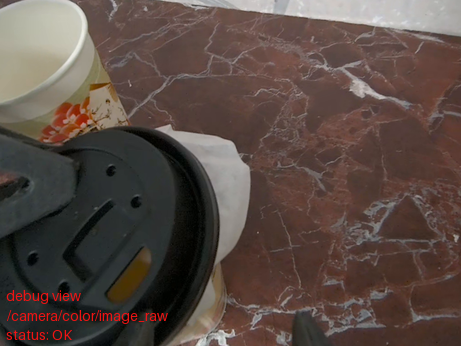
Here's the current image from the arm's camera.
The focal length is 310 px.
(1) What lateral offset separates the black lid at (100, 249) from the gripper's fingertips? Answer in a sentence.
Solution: Compared with the fingertips, the black lid at (100, 249) sits off to the side by 4.1 cm left.
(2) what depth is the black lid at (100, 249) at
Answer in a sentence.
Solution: Along the camera's viewing axis, the black lid at (100, 249) is 10.4 cm out.
